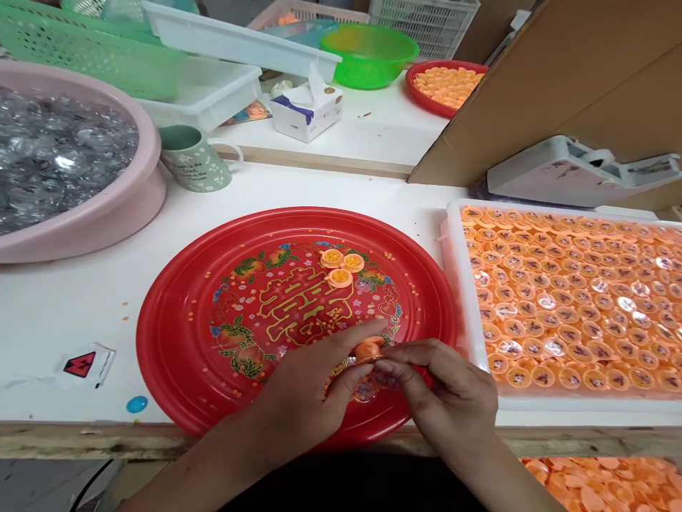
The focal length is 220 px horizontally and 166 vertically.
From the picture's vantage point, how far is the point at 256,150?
451 mm

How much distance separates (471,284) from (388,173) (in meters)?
0.33

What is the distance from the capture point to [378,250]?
390 millimetres

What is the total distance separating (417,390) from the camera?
7.44 inches

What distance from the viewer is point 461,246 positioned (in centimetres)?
33.5

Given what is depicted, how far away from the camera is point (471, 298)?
0.986 ft

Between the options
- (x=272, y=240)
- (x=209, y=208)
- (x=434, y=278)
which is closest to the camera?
(x=434, y=278)

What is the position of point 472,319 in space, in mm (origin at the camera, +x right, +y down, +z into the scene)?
(169, 108, 290)

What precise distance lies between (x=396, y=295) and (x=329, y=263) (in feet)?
0.42

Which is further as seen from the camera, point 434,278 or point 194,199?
point 194,199

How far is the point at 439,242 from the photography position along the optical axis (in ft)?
1.35

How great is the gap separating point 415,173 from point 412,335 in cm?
39.3

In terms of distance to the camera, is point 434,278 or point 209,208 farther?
point 209,208

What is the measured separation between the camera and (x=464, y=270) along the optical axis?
1.048ft

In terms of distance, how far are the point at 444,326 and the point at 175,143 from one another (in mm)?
548

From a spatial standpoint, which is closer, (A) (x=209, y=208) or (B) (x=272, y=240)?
(B) (x=272, y=240)

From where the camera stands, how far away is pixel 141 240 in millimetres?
373

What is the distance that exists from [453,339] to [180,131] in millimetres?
568

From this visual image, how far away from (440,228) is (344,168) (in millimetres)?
254

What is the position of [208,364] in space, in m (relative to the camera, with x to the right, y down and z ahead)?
(-0.173, 0.188, 0.297)

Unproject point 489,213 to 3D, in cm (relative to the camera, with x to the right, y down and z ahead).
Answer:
(23.8, -9.0, 35.8)

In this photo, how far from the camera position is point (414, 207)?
459 mm

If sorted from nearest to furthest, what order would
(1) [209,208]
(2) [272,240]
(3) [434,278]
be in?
(3) [434,278]
(2) [272,240]
(1) [209,208]
